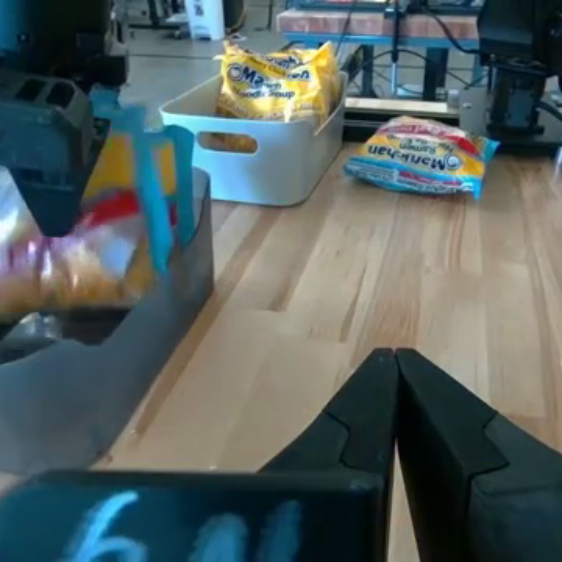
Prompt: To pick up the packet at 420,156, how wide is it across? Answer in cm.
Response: 11.8 centimeters.

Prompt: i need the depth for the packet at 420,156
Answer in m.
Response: 0.485 meters.

